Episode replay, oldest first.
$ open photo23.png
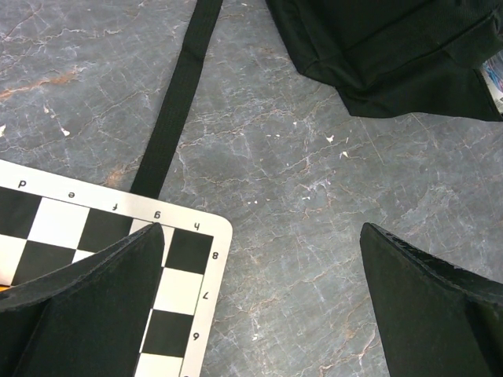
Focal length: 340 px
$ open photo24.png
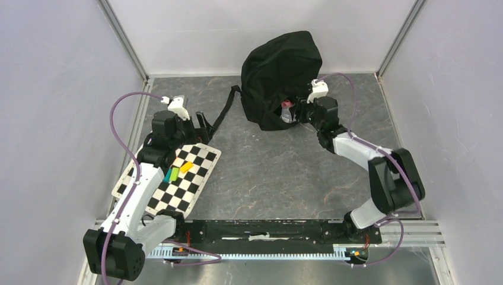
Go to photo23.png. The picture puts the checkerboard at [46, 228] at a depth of 287 millimeters.
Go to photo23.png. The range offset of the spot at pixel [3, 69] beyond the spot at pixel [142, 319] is 173 millimeters.
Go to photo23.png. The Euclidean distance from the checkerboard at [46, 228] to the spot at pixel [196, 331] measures 155 millimeters.
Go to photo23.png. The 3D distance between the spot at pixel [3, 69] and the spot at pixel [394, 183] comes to 413 millimeters.
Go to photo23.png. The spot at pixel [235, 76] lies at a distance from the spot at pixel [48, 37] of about 175 millimeters.
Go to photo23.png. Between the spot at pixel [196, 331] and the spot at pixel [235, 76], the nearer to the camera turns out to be the spot at pixel [196, 331].
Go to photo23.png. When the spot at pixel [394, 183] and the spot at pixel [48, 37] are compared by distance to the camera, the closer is the spot at pixel [48, 37].
